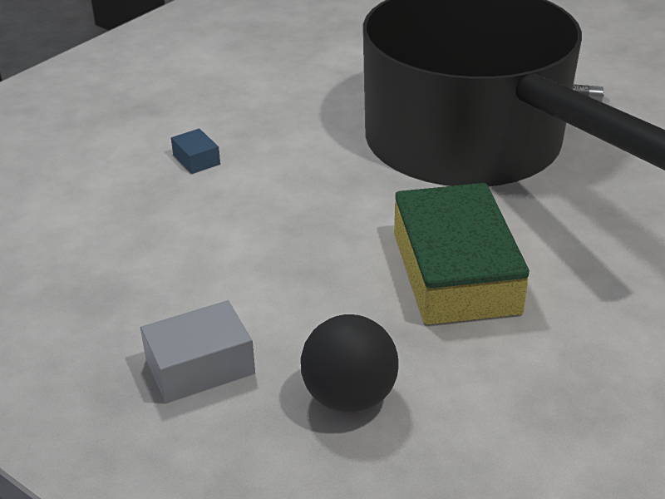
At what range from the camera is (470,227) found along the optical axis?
2.137ft

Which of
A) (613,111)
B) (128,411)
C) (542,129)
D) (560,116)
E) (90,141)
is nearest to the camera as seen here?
(128,411)

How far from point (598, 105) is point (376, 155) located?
211 mm

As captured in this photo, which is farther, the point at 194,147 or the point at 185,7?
the point at 185,7

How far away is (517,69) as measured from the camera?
2.794 ft

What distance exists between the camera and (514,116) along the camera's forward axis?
0.720 metres

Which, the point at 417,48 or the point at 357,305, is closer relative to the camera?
the point at 357,305

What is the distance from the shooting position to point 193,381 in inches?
22.76

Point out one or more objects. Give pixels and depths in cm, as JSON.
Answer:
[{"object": "pot", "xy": [482, 111], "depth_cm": 71.2}]

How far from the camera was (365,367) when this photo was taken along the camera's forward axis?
536 mm

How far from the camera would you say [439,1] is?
0.833m

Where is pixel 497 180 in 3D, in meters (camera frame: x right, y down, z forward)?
(0.128, -0.053, 0.754)

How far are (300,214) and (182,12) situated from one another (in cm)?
39.0

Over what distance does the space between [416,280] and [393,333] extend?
0.040m

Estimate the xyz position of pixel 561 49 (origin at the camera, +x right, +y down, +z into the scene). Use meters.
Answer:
(0.187, -0.163, 0.797)

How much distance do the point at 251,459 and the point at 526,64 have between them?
459 millimetres

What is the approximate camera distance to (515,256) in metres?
0.626

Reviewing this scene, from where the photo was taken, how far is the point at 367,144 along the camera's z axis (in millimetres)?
808
